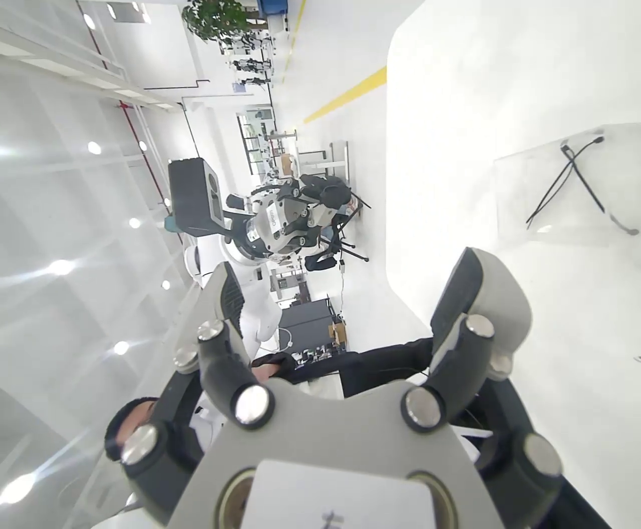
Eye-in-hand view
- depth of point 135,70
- Relative to the camera, point 135,70 sits at a depth of 507.6 centimeters.
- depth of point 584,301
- Relative to the camera, point 584,301 sits at a depth of 22.2 centimeters.
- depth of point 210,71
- Relative to the camera, point 210,71 sits at a depth of 540.0 centimeters.
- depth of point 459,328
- Relative to the camera, point 459,328 sits at a depth of 7.1 centimeters.
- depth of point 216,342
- Relative to the camera, point 216,342 sits at a depth of 7.6 centimeters.
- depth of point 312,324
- Relative to the camera, point 312,324 sits at a depth of 513.6 centimeters.
